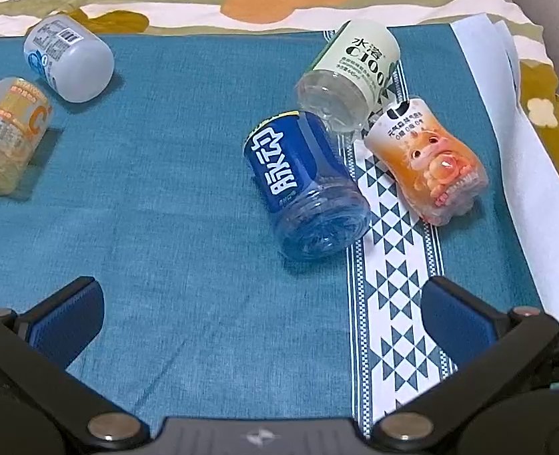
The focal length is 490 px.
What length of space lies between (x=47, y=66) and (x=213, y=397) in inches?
11.81

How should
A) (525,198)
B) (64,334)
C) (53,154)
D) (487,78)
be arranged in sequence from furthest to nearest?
1. (487,78)
2. (53,154)
3. (525,198)
4. (64,334)

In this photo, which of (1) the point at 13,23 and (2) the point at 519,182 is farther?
(1) the point at 13,23

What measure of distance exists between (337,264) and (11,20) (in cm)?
80.8

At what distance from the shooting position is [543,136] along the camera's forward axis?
0.547m

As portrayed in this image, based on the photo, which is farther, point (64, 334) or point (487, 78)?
point (487, 78)

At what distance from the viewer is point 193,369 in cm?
30.0

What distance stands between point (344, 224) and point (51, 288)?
20.5 centimetres

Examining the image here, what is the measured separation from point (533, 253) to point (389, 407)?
0.135 meters

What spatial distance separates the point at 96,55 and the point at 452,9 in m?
0.617

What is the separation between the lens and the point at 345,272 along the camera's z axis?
1.113ft

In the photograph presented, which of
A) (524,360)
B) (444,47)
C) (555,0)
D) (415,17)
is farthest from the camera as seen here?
(555,0)

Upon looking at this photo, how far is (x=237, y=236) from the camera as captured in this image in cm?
35.1

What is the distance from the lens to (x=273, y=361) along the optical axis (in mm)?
305

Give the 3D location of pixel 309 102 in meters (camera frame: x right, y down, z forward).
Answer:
(0.024, -0.097, 0.379)

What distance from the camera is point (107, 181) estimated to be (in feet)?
1.218

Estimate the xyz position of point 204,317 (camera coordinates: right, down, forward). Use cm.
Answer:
(-4.8, 5.9, 31.9)

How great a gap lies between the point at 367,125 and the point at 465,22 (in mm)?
225

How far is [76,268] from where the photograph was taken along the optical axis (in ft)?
1.089

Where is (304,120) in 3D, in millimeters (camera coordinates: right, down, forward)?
(17, -72, 331)

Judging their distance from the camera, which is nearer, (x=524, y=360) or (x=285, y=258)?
(x=524, y=360)

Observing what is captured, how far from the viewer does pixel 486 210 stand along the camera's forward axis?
36.6 cm

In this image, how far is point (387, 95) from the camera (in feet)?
1.416
